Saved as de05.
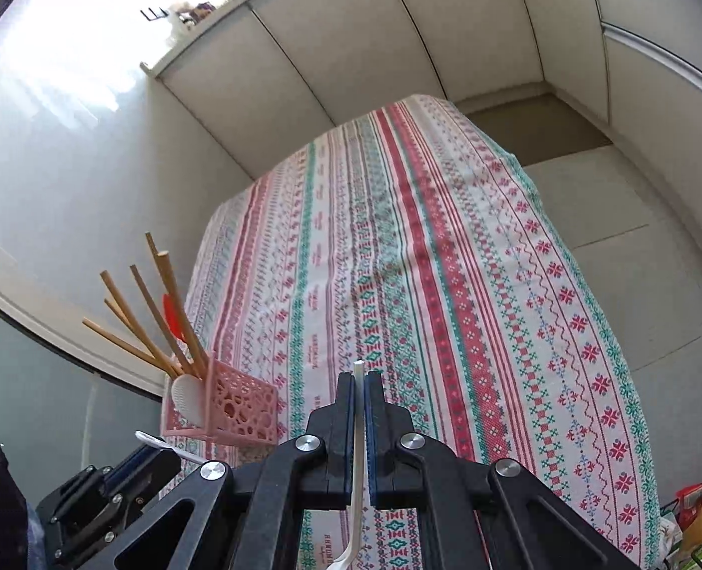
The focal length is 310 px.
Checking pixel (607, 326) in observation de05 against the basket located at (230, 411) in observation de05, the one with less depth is pixel (607, 326) in observation de05.
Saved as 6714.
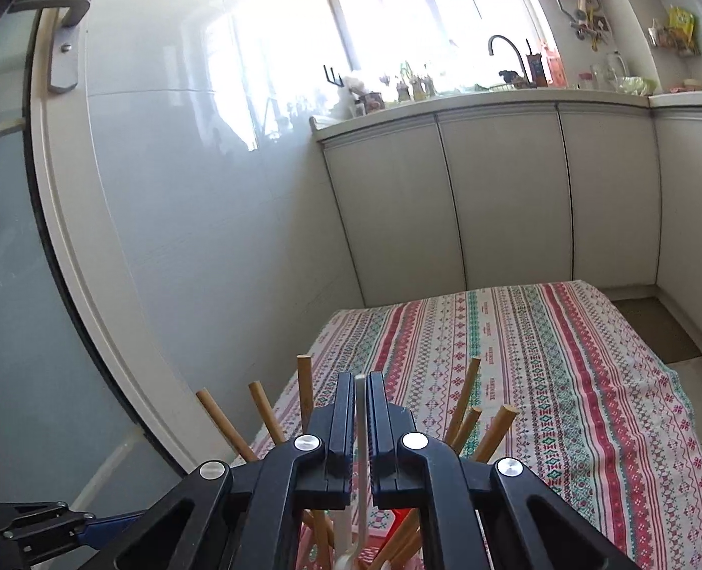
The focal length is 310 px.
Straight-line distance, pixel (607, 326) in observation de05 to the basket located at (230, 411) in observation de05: 352 millimeters.
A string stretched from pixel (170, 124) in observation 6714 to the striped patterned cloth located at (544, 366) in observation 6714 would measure 741 millimeters.
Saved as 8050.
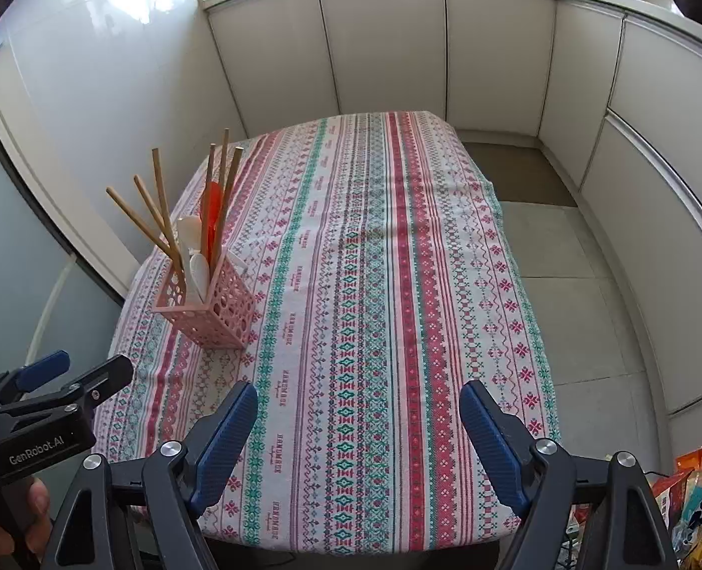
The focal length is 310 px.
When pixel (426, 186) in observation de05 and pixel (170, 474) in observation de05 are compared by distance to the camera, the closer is pixel (170, 474) in observation de05.
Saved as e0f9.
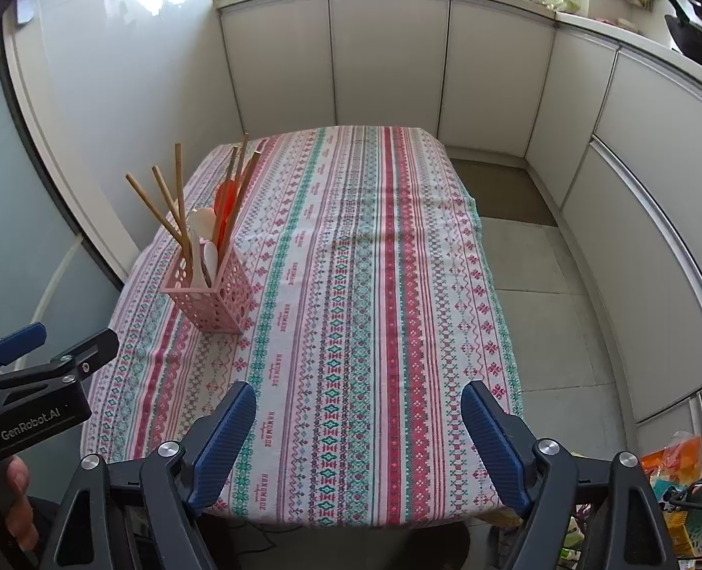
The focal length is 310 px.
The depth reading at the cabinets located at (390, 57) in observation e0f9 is 858 millimeters.
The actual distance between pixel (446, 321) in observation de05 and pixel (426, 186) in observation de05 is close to 193 millimeters.
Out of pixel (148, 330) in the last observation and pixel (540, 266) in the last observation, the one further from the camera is pixel (540, 266) in the last observation.
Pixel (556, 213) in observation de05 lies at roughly 604 millimeters from the camera.
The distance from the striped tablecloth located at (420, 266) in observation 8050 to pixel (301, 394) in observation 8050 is 208 millimeters.
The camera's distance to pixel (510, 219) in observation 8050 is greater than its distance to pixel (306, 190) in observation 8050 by 329 millimeters.
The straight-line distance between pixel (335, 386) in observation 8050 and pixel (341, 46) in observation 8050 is 1054 millimeters.
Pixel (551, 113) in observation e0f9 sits 810 millimeters from the camera.
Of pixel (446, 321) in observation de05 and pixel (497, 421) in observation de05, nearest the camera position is pixel (497, 421) in observation de05.
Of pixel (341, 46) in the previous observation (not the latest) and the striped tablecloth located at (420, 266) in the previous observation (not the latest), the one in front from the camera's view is the striped tablecloth located at (420, 266) in the previous observation (not the latest).
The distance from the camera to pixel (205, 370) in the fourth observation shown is 345 millimeters.
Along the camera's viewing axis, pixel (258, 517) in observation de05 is 49 millimeters out.
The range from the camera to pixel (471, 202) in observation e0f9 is 512 millimeters.
